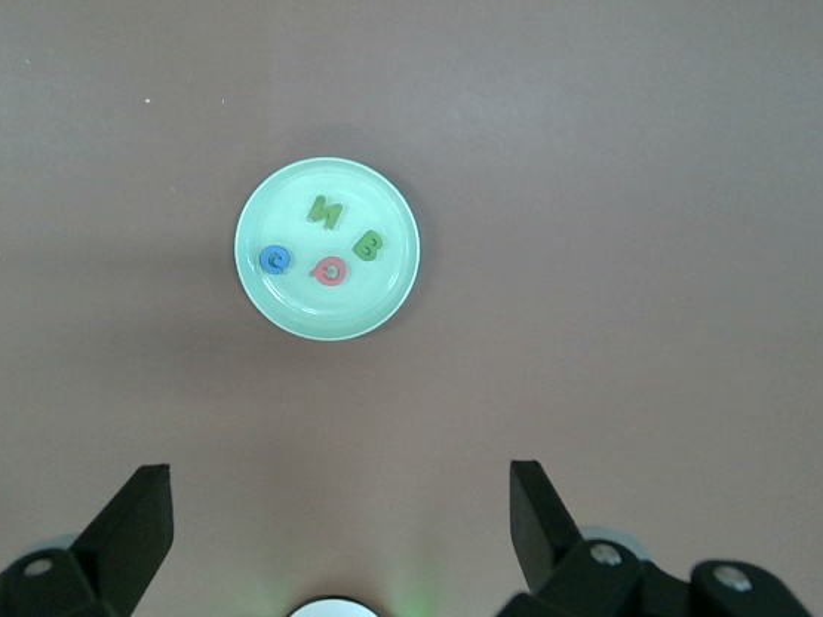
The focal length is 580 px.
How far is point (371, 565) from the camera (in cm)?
70.4
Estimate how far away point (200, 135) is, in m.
0.623
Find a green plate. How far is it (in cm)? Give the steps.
Location: (326, 246)
Opposite edges: (235, 249), (418, 249)
Span in the image = 418 - 235 = 183 px
Real span ≈ 19.9 cm
Distance = focal length × real span / span in the image = 580 × 19.9 / 183 = 63.1 cm
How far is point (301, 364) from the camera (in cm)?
66.3
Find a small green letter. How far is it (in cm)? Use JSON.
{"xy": [367, 249], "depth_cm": 63.7}
